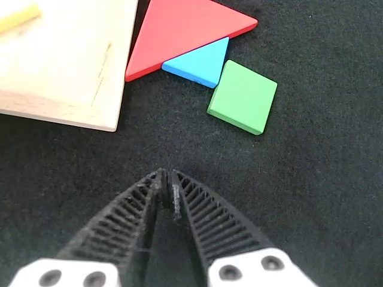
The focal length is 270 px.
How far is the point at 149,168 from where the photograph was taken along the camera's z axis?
0.488 feet

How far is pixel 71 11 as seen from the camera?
15.3 centimetres

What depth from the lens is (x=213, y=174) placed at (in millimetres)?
157

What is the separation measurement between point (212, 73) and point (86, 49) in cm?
7.3

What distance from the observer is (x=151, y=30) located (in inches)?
6.39

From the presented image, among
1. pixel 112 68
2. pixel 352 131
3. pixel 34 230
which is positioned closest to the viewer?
pixel 34 230

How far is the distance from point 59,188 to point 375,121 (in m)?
0.208

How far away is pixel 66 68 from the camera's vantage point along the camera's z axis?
0.145 m

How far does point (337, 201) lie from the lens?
6.83 inches

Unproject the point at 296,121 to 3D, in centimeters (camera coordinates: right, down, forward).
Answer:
(7.0, -1.2, 17.7)

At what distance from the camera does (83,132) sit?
14.4cm

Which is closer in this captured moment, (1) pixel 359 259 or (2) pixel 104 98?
(2) pixel 104 98

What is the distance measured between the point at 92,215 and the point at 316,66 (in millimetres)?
172

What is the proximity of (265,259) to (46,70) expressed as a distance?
13.6 cm

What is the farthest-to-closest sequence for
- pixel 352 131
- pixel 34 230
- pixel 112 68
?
pixel 352 131 → pixel 112 68 → pixel 34 230

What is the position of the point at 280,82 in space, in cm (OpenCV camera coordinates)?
(6.1, -3.8, 18.0)

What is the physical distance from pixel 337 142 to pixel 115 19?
0.525 ft

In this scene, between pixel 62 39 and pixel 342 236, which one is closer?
pixel 62 39

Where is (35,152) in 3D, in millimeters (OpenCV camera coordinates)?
(-76, 7, 136)

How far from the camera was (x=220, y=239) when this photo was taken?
0.087m

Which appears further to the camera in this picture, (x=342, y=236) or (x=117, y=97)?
(x=342, y=236)

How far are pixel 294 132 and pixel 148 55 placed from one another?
103 mm

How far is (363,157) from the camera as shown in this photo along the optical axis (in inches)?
7.28
